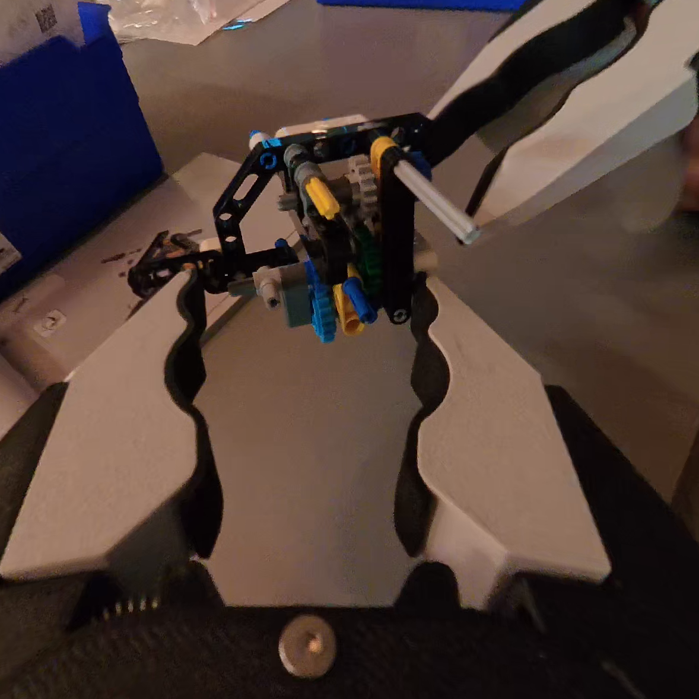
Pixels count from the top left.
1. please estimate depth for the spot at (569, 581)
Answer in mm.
About 65 millimeters
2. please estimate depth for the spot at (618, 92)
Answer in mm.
About 124 millimeters
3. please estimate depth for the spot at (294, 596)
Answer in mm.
About 164 millimeters
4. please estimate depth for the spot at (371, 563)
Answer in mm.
About 167 millimeters
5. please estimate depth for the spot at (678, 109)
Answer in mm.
About 123 millimeters
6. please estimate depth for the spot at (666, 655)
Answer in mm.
About 58 millimeters
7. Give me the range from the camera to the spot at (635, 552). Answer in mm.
About 68 millimeters
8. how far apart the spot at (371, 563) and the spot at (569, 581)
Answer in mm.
About 112 millimeters
